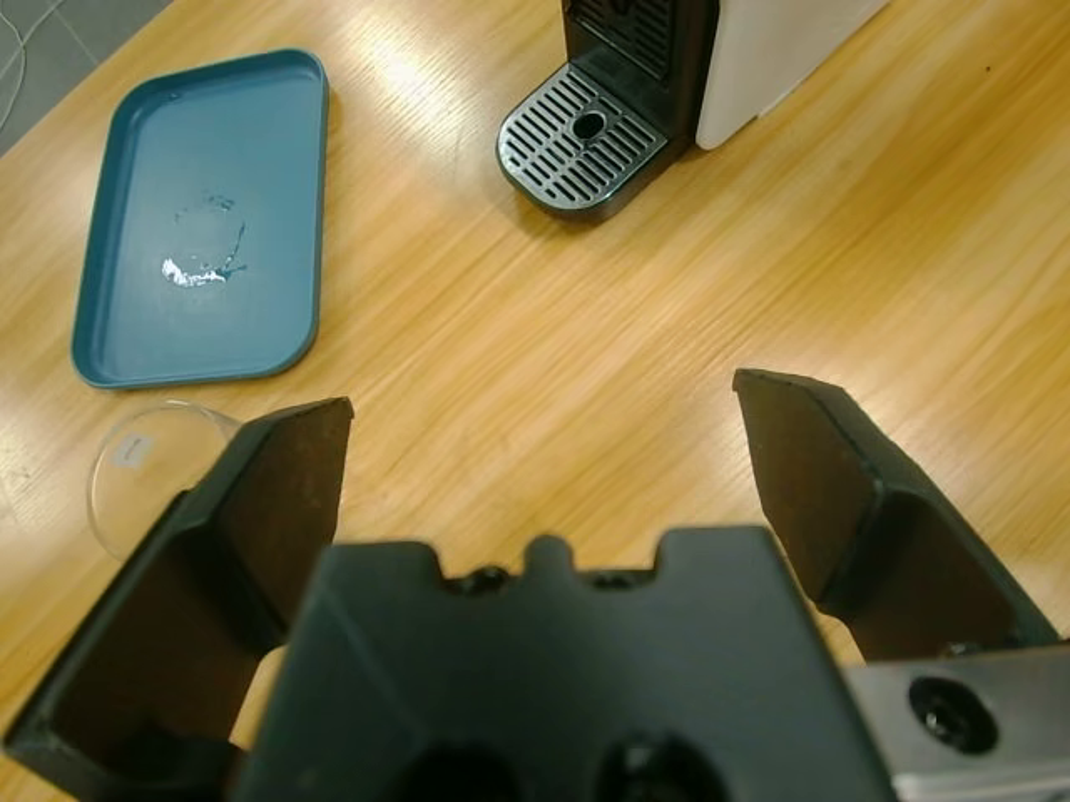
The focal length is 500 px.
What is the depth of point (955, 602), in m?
0.066
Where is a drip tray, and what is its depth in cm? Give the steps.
Location: (574, 146)
Edge pixels: (536, 202), (617, 100)
Apparent span = √((617 − 536)² + (202 − 100)²) = 130 px
Actual span ≈ 7.6 cm
Depth = focal length × actual span ÷ apparent span = 500 × 7.6 ÷ 130 = 29.2 cm
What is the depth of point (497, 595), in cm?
5.2
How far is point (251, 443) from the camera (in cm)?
8.6
